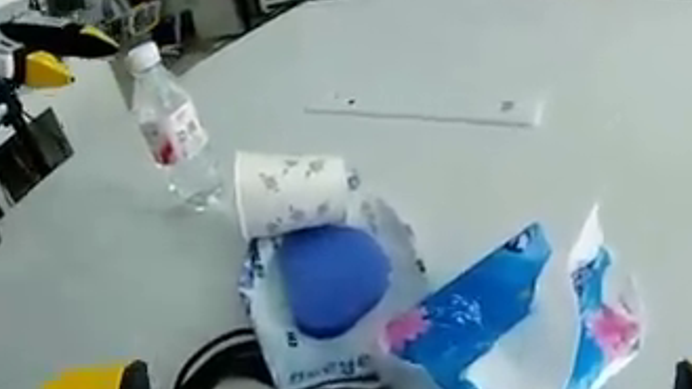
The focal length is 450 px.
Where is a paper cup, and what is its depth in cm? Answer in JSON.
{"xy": [282, 192], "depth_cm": 32.5}
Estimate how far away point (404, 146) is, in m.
0.475
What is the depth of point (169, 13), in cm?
399.8
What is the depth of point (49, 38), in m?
0.308
